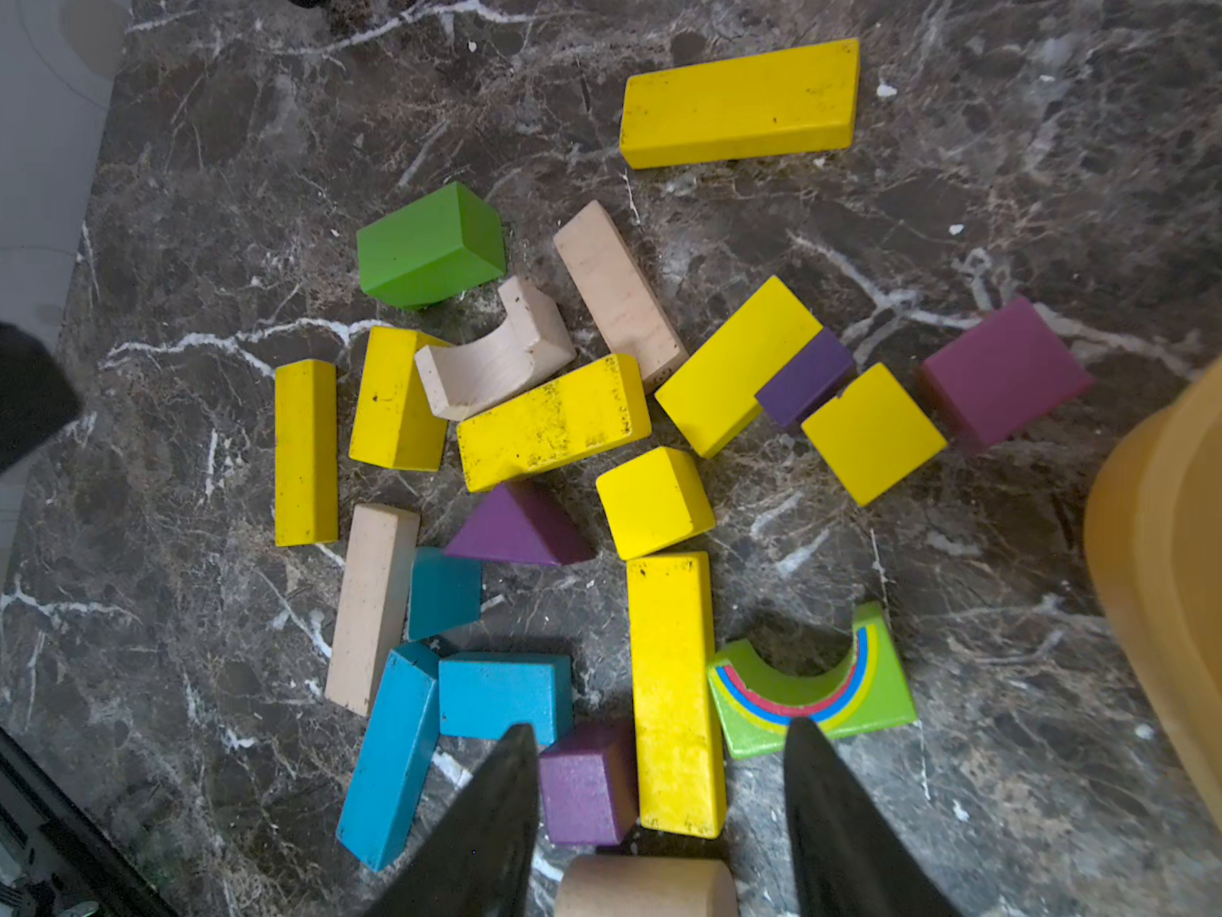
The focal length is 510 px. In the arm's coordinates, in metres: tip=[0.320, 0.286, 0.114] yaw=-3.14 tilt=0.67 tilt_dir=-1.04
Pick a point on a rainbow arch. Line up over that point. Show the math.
Rainbow arch: at (810, 691)
Where the gripper would land: (764, 631)
Gap right in the image ≈ 0.017 m
Gap up in the image ≈ -0.013 m
Image right, in the arm's axes = (cos(yaw), sin(yaw)) = (cos(-3.14), sin(-3.14)) = (-1.000, -0.002)
Image up, in the arm's axes = (-sin(yaw), cos(yaw)) = (0.002, -1.000)
Move = gap right · image right + gap up · image up = 0.017 · (-1.000, -0.002) + (-0.013) · (0.002, -1.000) = (-0.017, 0.013) m
New position = tip + move = (0.320, 0.286) + (-0.017, 0.013) = (0.303, 0.299) m
Distance to move = √((-0.017)² + 0.013²) = 0.021 m
Lined up before the move (within 0.02 m)? 0.021 ≥ 0.02, so no
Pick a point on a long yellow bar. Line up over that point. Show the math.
Long yellow bar: at (675, 691)
Where the gripper would land: (764, 631)
Gap right in the image ≈ -0.030 m
Gap up in the image ≈ -0.020 m
Image right, in the arm's axes = (cos(yaw), sin(yaw)) = (cos(-3.14), sin(-3.14)) = (-1.000, -0.002)
Image up, in the arm's axes = (-sin(yaw), cos(yaw)) = (0.002, -1.000)
Move = gap right · image right + gap up · image up = -0.030 · (-1.000, -0.002) + (-0.020) · (0.002, -1.000) = (0.030, 0.020) m
New position = tip + move = (0.320, 0.286) + (0.030, 0.020) = (0.350, 0.306) m
Distance to move = √(0.030² + 0.020²) = 0.036 m
Lined up before the move (within 0.02 m)? 0.036 ≥ 0.02, so no
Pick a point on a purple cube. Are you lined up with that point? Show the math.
Purple cube: at (587, 783)
Where the gripper would land: (764, 631)
Gap right in the image ≈ -0.058 m
Gap up in the image ≈ -0.049 m
Image right, in the arm's axes = (cos(yaw), sin(yaw)) = (cos(-3.14), sin(-3.14)) = (-1.000, -0.002)
Image up, in the arm's axes = (-sin(yaw), cos(yaw)) = (0.002, -1.000)
Move = gap right · image right + gap up · image up = -0.058 · (-1.000, -0.002) + (-0.049) · (0.002, -1.000) = (0.058, 0.049) m
New position = tip + move = (0.320, 0.286) + (0.058, 0.049) = (0.378, 0.335) m
Distance to move = √(0.058² + 0.049²) = 0.076 m
Lined up (within 0.02 m)? 0.076 ≥ 0.02, so no
